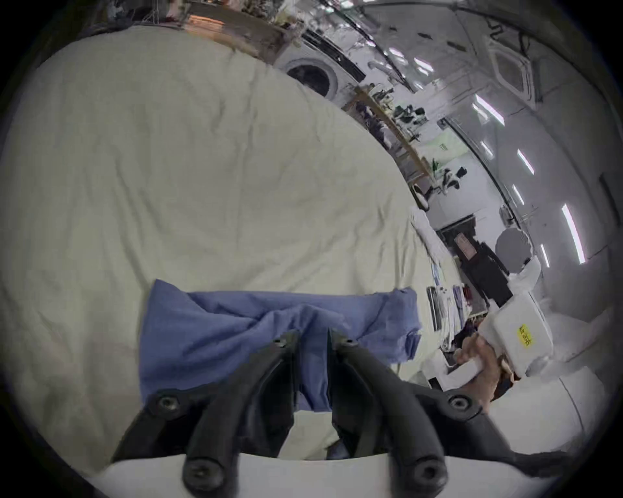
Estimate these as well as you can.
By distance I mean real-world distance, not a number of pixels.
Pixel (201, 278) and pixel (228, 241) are 50 mm apart.
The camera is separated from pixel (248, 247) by 196 mm.
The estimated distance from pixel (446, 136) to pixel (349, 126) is 5378 mm.
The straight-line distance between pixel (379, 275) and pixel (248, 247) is 271 mm.
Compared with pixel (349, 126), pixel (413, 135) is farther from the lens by 2767 mm.
